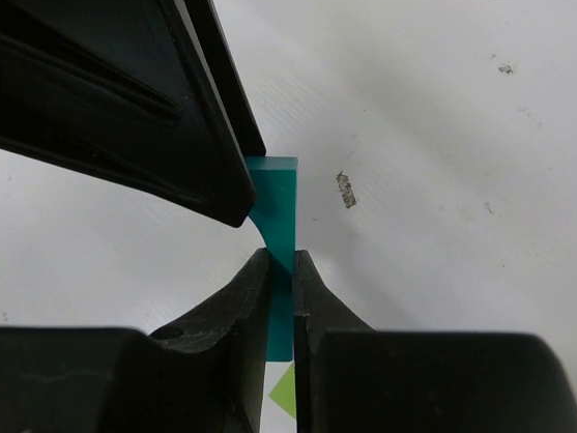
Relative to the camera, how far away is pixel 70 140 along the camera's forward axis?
106mm

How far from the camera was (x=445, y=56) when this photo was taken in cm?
34.0

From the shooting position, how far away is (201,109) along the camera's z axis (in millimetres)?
105

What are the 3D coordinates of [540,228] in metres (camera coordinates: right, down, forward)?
(0.198, 0.009, 0.312)

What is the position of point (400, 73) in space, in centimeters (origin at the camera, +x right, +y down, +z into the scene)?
(9.7, -12.4, 34.6)

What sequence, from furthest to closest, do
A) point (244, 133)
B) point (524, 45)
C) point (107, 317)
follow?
point (107, 317), point (524, 45), point (244, 133)

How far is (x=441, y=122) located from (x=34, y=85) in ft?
1.006

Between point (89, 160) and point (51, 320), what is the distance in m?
0.337

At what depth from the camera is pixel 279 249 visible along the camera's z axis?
0.144 m

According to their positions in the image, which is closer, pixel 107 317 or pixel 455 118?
pixel 455 118

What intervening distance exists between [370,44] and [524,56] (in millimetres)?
129

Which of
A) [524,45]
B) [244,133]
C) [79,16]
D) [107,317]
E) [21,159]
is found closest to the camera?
[79,16]

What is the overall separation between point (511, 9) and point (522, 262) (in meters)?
0.213

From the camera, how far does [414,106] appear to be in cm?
34.0

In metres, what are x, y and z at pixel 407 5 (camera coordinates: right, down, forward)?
(0.106, -0.187, 0.351)

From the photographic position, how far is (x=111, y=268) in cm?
37.3

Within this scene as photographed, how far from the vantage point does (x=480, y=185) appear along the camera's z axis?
12.76 inches

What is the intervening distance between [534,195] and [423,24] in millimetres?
173

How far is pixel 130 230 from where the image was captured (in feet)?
1.227

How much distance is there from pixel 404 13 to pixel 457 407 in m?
0.385

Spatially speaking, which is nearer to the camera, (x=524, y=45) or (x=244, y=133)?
(x=244, y=133)

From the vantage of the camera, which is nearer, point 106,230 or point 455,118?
point 455,118

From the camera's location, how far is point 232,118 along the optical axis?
14.9cm
